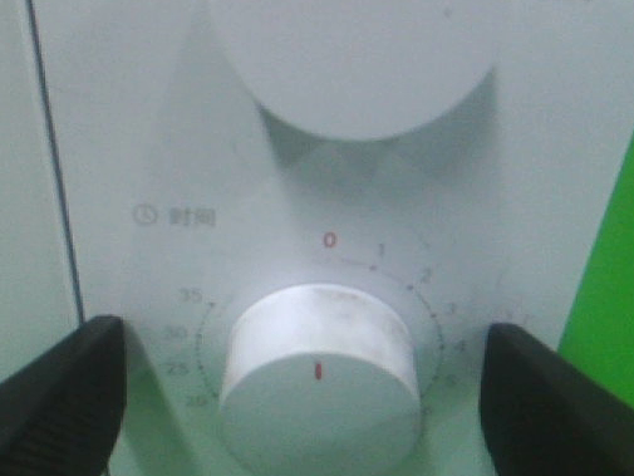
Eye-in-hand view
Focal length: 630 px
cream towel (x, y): not in view
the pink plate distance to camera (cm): not found
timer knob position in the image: (x=318, y=381)
